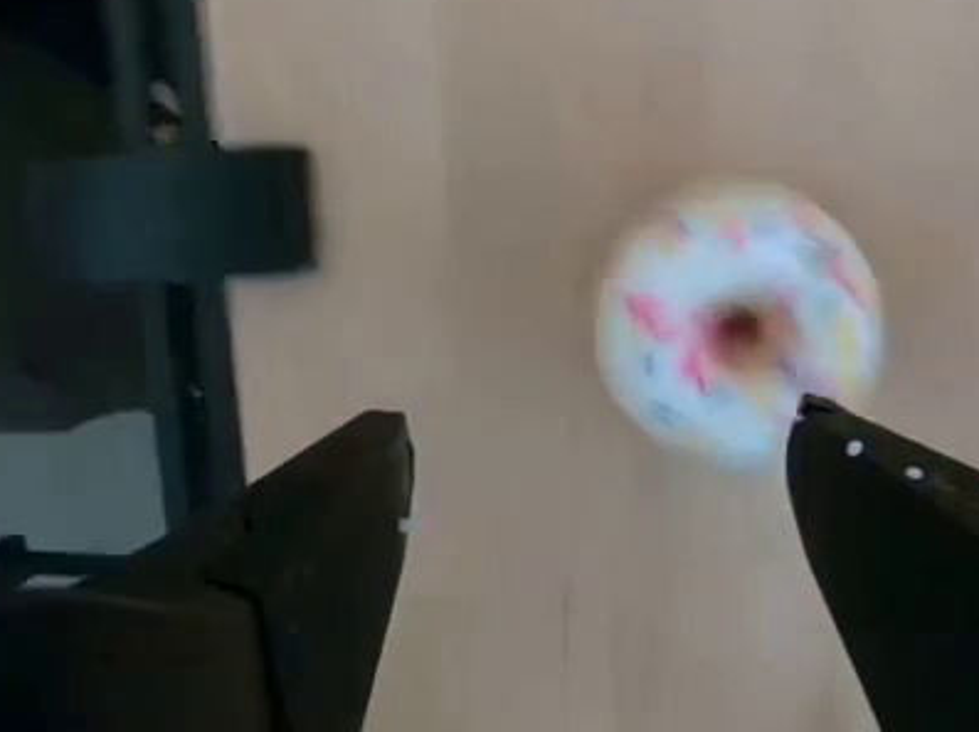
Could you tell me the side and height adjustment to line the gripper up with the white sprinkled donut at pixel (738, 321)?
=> right 1.0 inches / up 0.1 inches
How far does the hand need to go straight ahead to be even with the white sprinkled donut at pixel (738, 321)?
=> 1.1 inches
